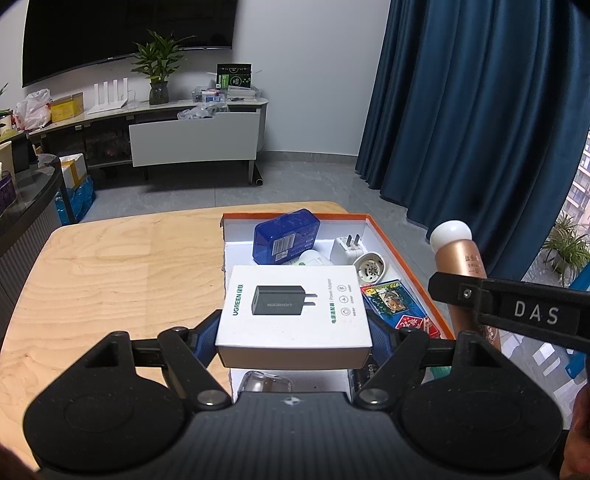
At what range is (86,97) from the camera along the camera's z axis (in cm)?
107.7

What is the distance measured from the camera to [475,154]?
2.945 ft

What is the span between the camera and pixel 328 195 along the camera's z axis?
4.778 ft

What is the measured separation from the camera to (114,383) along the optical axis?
0.183 ft

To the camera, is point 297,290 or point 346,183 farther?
point 346,183

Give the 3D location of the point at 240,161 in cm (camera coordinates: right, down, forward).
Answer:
(-32.8, -55.7, 160.8)

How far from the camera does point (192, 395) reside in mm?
59

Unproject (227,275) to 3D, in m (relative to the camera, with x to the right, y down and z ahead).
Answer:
(-0.087, 0.030, 0.348)

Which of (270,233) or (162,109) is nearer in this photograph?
(270,233)

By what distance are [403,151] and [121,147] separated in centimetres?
149.6

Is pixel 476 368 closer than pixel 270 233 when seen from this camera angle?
Yes

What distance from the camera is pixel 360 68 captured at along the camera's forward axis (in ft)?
4.67

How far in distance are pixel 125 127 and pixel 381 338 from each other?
4.848 feet

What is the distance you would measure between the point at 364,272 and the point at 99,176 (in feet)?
5.50

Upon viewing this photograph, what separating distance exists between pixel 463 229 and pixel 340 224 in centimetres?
26.3

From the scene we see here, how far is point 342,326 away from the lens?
126mm

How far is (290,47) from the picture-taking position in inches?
50.49

